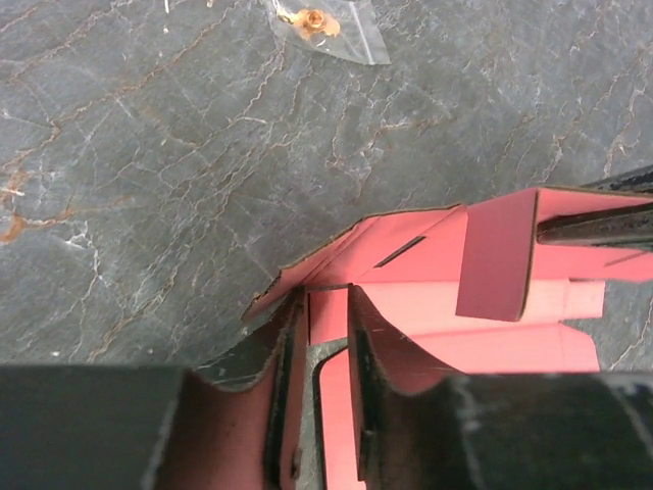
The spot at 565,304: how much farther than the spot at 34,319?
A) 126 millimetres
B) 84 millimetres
B)
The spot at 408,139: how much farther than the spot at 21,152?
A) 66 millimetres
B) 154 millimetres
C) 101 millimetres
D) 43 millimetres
A)
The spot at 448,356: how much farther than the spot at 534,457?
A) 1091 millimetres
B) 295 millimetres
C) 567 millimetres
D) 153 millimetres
D)
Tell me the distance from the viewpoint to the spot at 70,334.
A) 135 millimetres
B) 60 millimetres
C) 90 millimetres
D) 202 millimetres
A)
